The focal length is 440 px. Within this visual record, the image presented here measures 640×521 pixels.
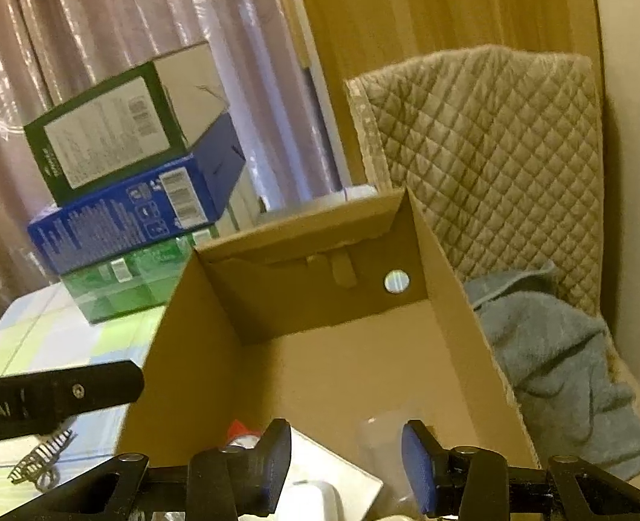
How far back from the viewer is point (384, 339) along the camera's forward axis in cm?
43.4

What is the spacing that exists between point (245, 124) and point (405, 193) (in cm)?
124.3

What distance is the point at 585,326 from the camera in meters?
0.62

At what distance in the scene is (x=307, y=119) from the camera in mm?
1512

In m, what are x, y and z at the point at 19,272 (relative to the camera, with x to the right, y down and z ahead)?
(-1.333, 0.007, 1.686)

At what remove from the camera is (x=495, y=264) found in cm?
74.2

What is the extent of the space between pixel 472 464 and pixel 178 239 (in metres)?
0.53

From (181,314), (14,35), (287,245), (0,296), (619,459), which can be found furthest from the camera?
(0,296)

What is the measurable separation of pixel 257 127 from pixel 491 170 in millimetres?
1041

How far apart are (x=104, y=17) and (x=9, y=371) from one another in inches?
48.43

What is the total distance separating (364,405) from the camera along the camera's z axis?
1.228 ft

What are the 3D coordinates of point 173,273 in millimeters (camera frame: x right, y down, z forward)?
(-196, 13, 584)

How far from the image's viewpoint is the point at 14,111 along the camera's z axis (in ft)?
4.47

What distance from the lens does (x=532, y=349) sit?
2.011 ft

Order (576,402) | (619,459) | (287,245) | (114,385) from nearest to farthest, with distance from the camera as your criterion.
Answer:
1. (114,385)
2. (287,245)
3. (619,459)
4. (576,402)

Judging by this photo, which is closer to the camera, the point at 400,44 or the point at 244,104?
the point at 400,44

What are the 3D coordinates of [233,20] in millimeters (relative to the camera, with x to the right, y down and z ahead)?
(-290, -800, 1331)

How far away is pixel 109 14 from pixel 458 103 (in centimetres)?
126.9

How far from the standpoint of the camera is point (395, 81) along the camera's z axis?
0.63 meters

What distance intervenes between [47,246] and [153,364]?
1.270 feet

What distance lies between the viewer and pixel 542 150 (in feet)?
2.18

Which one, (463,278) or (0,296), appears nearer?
(463,278)

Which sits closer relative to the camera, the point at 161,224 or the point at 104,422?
the point at 104,422
